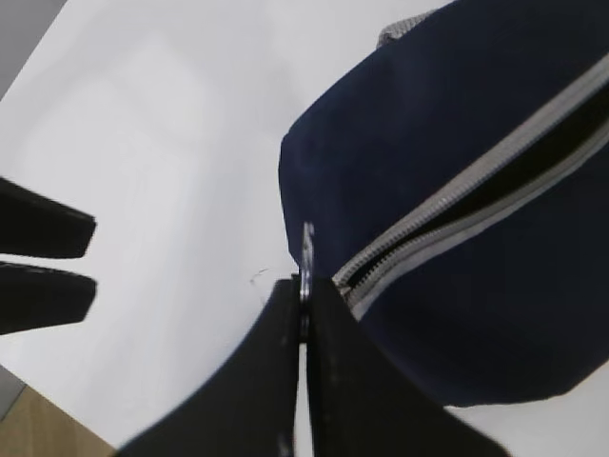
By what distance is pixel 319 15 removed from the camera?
1.580ft

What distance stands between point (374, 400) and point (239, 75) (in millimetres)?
457

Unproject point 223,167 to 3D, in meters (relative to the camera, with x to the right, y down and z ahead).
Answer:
(-0.081, -0.043, 0.454)

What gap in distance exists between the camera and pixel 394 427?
0.061m

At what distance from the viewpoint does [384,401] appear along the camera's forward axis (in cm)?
6.8

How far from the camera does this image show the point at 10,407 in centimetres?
142.8

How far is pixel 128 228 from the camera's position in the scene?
1.517ft

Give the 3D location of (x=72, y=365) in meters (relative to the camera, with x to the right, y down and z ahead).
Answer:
(-0.215, 0.142, 0.433)

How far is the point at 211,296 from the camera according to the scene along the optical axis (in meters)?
0.413

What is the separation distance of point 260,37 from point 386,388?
47.6cm

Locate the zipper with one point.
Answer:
[476,186]

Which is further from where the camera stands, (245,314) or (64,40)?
(64,40)

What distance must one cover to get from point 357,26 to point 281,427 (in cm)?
45.6

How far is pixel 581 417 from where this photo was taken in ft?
1.000

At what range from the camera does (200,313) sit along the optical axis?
410 mm

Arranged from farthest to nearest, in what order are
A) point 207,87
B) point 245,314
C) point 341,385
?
point 207,87 → point 245,314 → point 341,385

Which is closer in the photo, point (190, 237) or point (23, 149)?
point (190, 237)

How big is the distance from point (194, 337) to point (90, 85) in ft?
1.084
